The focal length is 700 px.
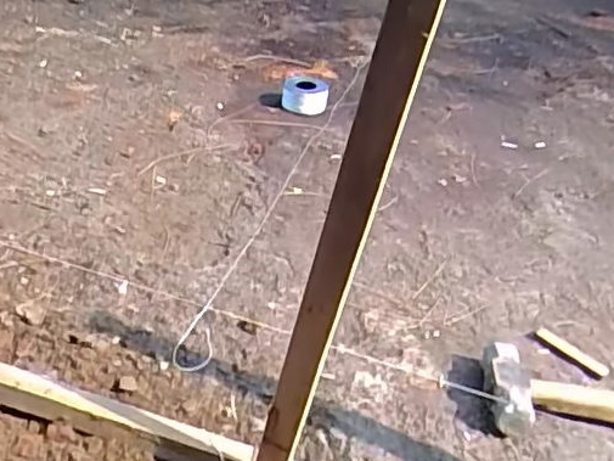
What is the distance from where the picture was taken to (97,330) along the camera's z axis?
0.761m

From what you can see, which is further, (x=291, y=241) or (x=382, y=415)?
(x=291, y=241)

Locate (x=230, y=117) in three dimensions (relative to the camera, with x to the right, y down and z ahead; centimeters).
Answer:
(-13.3, -19.6, 120.0)

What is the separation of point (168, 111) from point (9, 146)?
27.0cm

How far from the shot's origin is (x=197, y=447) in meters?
0.641

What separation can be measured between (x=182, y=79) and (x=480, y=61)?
740 millimetres

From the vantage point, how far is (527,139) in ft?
4.373

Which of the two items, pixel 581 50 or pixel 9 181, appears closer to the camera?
pixel 9 181

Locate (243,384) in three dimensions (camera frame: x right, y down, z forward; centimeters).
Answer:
(-6.6, 16.1, 74.2)

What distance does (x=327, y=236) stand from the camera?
0.473 metres

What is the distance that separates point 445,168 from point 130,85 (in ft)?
1.883

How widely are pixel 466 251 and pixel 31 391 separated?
0.604m

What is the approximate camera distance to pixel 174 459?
65.0cm

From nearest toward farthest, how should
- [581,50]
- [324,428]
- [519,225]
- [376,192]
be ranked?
[376,192] → [324,428] → [519,225] → [581,50]

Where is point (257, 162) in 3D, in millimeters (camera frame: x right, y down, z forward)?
(-79, -108, 1100)

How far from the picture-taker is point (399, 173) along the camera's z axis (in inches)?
45.06

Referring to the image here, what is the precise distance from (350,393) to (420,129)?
2.182 feet

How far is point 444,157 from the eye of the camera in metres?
1.211

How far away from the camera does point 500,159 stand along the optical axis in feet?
4.061

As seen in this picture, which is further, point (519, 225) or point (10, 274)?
point (519, 225)

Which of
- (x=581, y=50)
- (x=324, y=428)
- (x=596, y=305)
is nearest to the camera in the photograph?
(x=324, y=428)

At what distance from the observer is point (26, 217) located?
0.893m

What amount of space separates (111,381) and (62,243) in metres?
0.216
